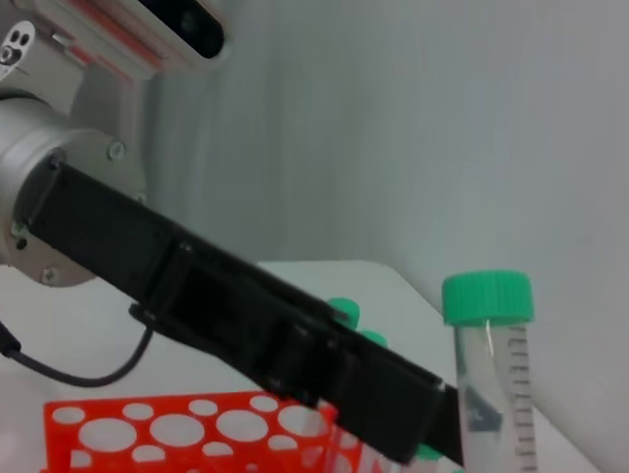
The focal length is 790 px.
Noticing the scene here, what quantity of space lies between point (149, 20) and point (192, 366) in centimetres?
32.5

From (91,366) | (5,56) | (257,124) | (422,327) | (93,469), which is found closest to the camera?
(5,56)

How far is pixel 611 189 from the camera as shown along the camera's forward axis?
0.55m

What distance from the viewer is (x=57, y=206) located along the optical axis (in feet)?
0.85

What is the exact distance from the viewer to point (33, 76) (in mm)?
302

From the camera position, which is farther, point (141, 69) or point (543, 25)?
point (543, 25)

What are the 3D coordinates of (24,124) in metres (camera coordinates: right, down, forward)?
(-0.104, -0.040, 0.283)

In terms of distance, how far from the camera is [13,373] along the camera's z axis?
510 millimetres

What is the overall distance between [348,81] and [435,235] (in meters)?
0.22

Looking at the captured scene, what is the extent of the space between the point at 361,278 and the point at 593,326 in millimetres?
242

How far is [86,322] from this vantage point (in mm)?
581

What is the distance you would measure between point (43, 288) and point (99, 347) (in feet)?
0.29

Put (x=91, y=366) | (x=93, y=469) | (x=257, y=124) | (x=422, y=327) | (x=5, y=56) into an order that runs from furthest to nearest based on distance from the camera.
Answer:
(x=257, y=124) > (x=422, y=327) > (x=91, y=366) > (x=93, y=469) > (x=5, y=56)

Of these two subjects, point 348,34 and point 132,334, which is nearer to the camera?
point 132,334

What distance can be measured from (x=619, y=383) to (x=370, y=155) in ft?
1.18

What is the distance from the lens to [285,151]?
0.99m

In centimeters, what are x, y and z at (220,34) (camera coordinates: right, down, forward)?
(-3.5, -7.6, 29.8)

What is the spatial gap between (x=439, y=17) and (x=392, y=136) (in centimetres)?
12.5

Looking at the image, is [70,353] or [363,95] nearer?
[70,353]

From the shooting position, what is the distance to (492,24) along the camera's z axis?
645 mm

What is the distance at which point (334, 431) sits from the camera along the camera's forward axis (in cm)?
43.9

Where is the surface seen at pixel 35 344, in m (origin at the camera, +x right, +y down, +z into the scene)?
(-0.191, 0.074, 0.544)

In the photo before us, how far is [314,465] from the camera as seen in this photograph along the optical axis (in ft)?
1.42
